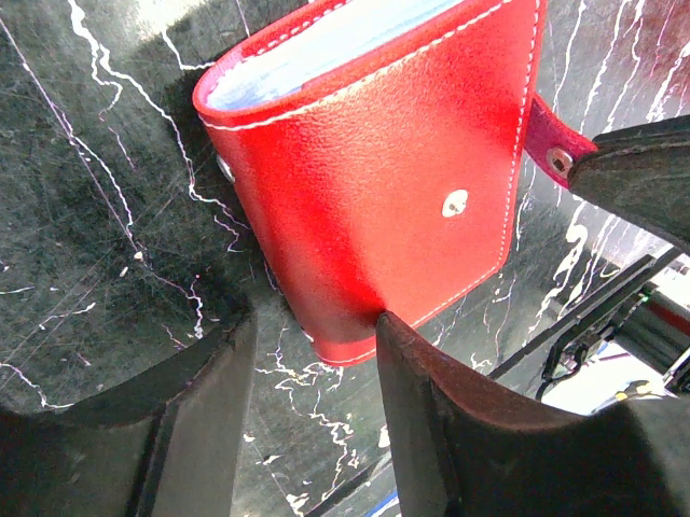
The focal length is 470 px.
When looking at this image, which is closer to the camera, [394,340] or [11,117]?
[11,117]

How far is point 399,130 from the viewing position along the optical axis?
0.323ft

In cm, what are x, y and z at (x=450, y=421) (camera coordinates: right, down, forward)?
(1.5, 2.4, 6.9)

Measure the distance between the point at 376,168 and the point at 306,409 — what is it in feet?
0.459

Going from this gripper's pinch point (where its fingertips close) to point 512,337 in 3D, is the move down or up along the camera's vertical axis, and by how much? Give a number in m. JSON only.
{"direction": "down", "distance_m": 0.035}

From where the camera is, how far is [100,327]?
11.6 centimetres

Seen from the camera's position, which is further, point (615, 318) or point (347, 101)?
point (615, 318)

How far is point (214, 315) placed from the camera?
0.138 m

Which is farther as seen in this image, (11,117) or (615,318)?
(615,318)

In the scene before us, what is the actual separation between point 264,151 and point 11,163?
0.048 metres

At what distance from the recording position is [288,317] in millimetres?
162

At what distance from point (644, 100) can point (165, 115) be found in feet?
0.758

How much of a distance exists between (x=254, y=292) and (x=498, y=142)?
0.267 feet

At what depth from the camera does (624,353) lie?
1.587 ft

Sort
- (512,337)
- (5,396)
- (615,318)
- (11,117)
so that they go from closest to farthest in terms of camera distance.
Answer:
1. (11,117)
2. (5,396)
3. (512,337)
4. (615,318)

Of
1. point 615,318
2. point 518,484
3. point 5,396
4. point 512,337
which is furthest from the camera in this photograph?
point 615,318

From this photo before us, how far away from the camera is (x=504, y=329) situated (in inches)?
11.87

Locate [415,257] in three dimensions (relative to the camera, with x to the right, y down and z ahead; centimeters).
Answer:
(2.0, 0.0, 13.5)

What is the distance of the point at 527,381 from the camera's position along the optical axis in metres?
0.425

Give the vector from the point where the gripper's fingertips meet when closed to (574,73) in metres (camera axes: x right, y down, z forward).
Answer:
(0.097, -0.089, 0.032)

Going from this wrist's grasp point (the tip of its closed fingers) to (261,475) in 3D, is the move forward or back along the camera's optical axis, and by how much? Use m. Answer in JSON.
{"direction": "forward", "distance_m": 0.070}

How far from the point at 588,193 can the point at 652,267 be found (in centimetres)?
38.8

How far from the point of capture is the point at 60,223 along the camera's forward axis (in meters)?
0.095

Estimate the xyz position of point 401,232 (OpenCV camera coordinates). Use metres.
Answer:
(0.015, -0.007, 0.122)

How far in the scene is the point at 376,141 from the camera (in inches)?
3.80

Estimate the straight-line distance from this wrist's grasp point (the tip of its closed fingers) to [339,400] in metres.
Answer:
0.087

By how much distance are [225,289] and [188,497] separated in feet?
0.223
